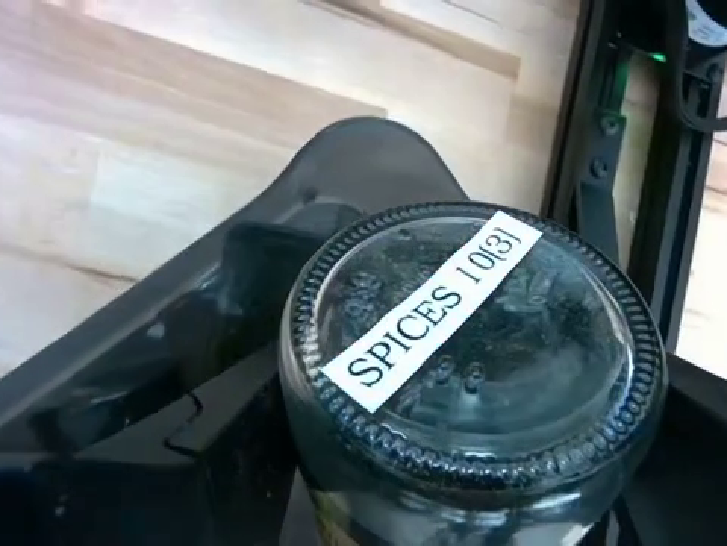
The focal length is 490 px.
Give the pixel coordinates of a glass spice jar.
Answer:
(473, 357)

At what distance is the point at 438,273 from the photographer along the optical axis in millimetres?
82

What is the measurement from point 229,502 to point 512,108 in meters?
0.213

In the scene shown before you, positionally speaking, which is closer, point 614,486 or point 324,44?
point 614,486

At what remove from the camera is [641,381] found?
0.069 m

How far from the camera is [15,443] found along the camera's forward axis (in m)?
0.143

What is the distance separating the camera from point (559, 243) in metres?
0.086

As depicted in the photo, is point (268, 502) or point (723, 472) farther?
point (268, 502)

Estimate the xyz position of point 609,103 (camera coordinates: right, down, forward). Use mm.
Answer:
(110, -75, 210)

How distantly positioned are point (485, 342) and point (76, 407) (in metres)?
0.127

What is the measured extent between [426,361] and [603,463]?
2.7 centimetres

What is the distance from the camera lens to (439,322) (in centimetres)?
7.6

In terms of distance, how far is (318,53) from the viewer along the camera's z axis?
0.695 ft

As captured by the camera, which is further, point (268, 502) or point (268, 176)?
point (268, 176)

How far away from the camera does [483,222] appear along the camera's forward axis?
90mm

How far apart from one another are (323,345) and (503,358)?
27mm

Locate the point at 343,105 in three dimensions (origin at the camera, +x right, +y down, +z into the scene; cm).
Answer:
(-0.8, -7.2, 21.4)

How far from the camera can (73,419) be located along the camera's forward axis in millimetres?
148
